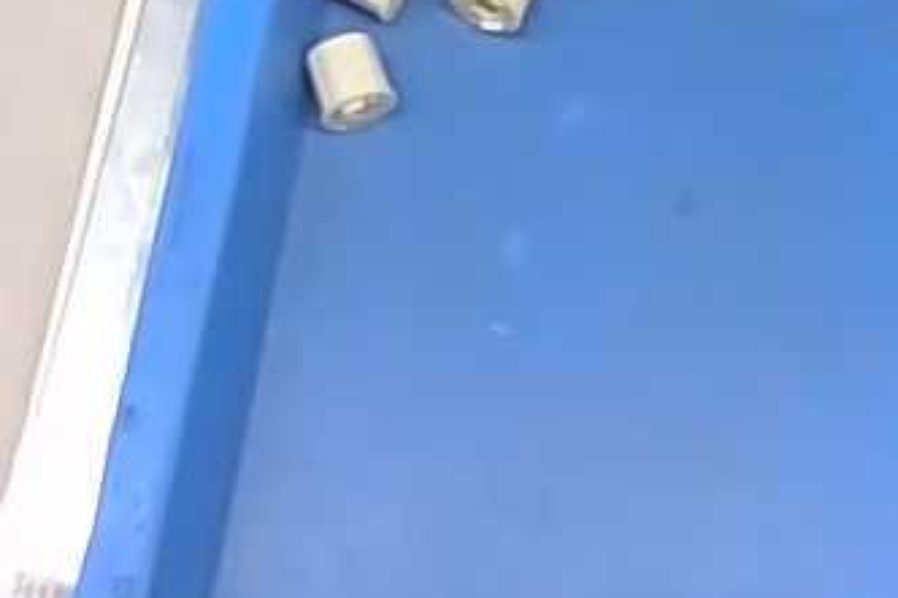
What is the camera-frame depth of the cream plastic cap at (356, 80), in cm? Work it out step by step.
Edge pixels: (329, 36), (367, 128)
Actual size across the line of sight ≈ 2.6 cm
Size in the image = √((367 - 329)² + (128 - 36)²) = 100 px
Focal length ≈ 1530 px
Depth = focal length × actual size / size in the image = 1530 × 2.6 / 100 = 39.8 cm
